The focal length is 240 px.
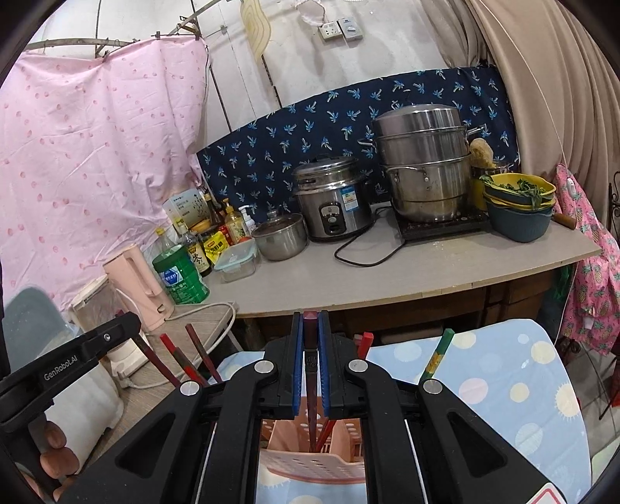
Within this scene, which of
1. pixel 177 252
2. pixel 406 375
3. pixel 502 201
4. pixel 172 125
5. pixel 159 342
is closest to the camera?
pixel 406 375

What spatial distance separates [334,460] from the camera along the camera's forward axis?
0.501 feet

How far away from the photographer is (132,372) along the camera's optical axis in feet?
1.32

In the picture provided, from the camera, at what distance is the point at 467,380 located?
0.28m

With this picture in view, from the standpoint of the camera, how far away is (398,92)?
0.72 meters

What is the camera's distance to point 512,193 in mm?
411

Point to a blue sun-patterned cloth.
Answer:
[504, 380]

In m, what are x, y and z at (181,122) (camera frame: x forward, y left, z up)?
(0.846, 0.594, 0.630)

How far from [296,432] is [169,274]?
58.3cm

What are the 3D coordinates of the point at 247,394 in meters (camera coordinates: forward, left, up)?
(0.062, 0.019, -0.040)

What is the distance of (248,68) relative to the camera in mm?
851

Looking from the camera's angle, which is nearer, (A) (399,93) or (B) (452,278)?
(B) (452,278)

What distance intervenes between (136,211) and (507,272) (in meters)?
1.14

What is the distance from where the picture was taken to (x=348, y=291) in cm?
53.9

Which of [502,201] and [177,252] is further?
[177,252]

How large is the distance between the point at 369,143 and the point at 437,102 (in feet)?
1.15

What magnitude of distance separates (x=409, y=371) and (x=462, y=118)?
94.6 centimetres

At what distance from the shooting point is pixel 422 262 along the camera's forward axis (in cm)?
54.4
